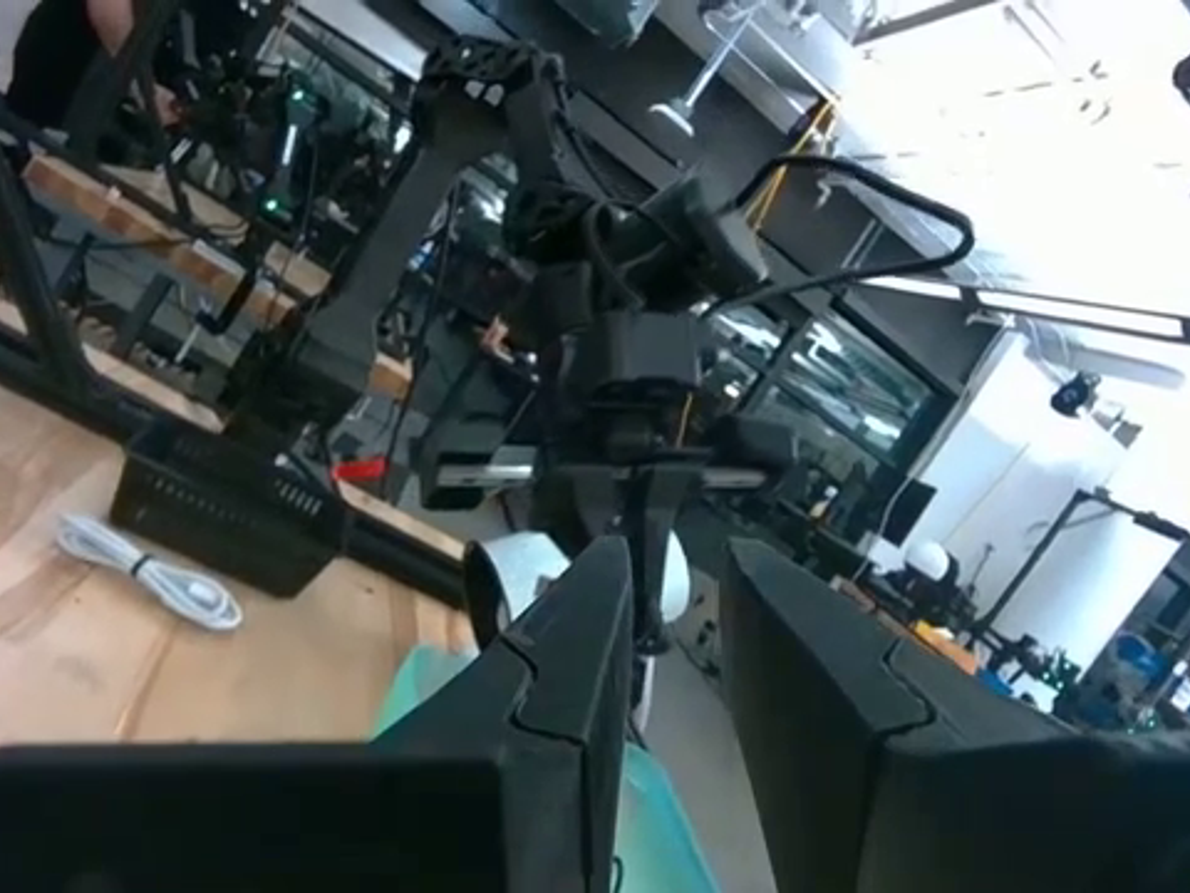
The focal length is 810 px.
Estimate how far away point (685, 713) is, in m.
3.391
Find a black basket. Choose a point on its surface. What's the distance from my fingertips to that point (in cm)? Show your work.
Where the fingertips would meet: pixel (691, 576), depth: about 10.9 cm
Black basket: pixel (224, 507), depth: about 53.4 cm
Forward = object depth - fingertip depth = 53.4 - 10.9 = 42.5 cm
Right of the fingertips: about -27.0 cm
Down from the fingertips: about 2.7 cm
Distance = sqrt(forward^2 + right^2 + down^2) = sqrt(42.5^2 + (-27.0)^2 + 2.7^2) = 50.4 cm
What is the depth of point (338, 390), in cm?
67.3
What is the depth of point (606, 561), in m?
0.096
